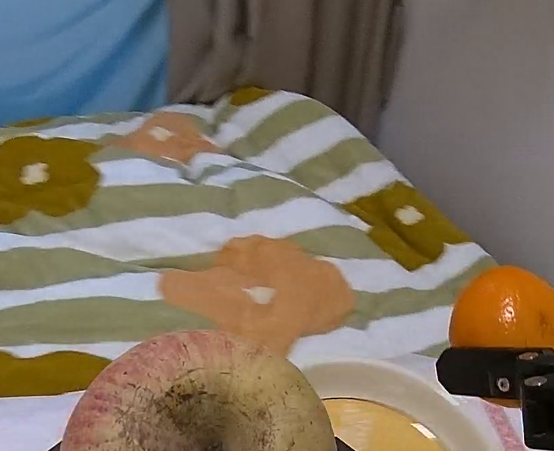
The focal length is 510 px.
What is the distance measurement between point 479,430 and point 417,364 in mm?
111

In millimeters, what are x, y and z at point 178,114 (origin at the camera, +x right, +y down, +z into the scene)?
(-230, -275, 1213)

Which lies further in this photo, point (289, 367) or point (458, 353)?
point (458, 353)

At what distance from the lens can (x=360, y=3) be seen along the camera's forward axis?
1326 mm

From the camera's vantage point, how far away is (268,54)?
1205 millimetres

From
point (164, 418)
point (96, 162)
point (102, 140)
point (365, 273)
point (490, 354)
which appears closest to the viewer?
point (164, 418)

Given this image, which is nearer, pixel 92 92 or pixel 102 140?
pixel 102 140

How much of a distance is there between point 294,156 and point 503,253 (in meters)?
0.53

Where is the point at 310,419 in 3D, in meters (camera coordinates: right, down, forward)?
(0.008, 0.044, 0.112)

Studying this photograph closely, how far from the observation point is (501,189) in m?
1.09

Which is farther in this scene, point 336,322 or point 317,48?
point 317,48

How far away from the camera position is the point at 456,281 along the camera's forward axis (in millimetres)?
787

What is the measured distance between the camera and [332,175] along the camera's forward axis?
3.489 ft

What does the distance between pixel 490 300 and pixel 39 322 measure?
1.933ft

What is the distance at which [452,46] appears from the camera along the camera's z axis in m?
1.18

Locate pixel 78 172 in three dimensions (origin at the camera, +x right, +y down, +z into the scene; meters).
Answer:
(-0.341, -0.103, 0.843)

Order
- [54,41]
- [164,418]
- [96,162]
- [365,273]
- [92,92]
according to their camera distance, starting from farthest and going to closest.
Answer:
[92,92], [54,41], [96,162], [365,273], [164,418]

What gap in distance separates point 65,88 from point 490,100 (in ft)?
3.62

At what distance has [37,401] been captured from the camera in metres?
0.33

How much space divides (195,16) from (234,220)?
2.028 feet

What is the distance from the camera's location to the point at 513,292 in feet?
0.61

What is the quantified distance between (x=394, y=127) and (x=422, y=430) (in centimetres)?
122.3

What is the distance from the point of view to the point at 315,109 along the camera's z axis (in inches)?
44.84
